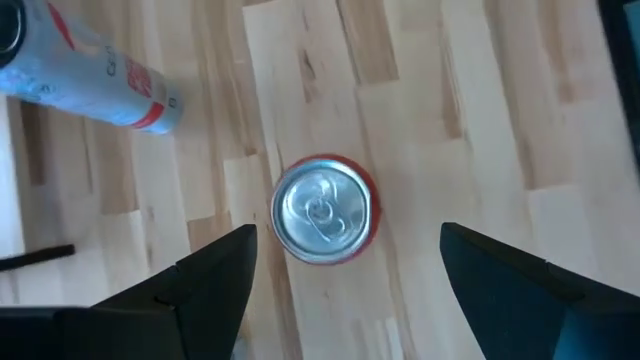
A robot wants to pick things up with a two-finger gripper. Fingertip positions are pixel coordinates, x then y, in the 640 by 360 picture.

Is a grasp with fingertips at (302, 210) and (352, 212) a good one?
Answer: No

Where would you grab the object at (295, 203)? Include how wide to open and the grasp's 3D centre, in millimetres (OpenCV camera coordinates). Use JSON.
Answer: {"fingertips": [[298, 148], [356, 268]], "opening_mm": 82, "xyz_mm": [3, 15, 201]}

